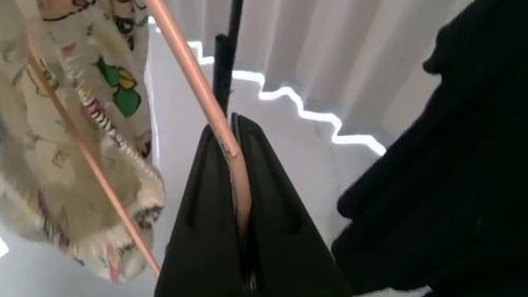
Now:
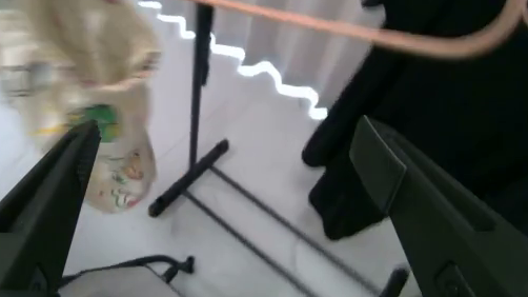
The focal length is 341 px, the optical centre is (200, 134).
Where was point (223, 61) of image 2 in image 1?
[243, 85]
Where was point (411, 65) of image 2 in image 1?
[451, 134]
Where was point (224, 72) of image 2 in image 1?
[245, 95]
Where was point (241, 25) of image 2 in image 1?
[260, 51]
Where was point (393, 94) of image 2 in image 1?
[430, 160]
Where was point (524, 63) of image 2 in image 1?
out of view
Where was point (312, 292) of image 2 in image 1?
out of view
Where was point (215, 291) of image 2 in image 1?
out of view
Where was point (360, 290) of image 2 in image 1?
out of view
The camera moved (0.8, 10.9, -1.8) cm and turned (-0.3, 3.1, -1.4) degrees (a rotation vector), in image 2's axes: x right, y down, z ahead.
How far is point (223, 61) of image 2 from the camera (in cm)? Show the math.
Same point in image 1: (243, 85)
Lens distortion: small
With the camera's turn undone = (243, 85) rotated by (0.3, -3.1, 1.4) degrees = (226, 84)
Parallax in y = 84 - 61 = 23 px
Pixels from centre = 84 - 134 = -50 px
Depth = (focal length × move down - pixels from centre × move ahead) / parallax = (341 × 10.9 - (-50) × (-1.8)) / 23 = (3716.9 - 90) / 23 = 3626.9 / 23 = 157.7 cm
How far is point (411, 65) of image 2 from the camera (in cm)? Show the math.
Same point in image 1: (451, 134)
Lens distortion: small
With the camera's turn undone = (451, 134) rotated by (0.3, -3.1, 1.4) degrees = (424, 138)
Parallax in y = 138 - 65 = 73 px
Pixels from centre = 138 - 134 = 4 px
Depth = (focal length × move down - pixels from centre × move ahead) / parallax = (341 × 10.9 - 4 × (-1.8)) / 73 = (3716.9 - (-7.2)) / 73 = 3724.1 / 73 = 51.0 cm
